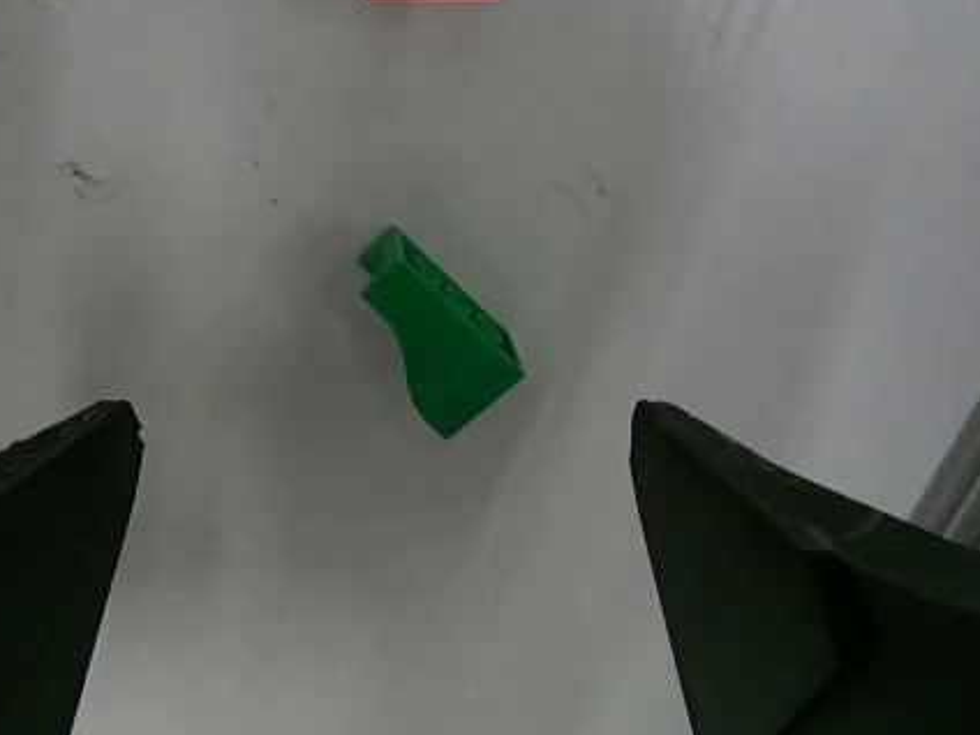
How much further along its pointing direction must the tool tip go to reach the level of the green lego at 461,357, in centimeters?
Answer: 1.3cm
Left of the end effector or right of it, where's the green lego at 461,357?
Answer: right
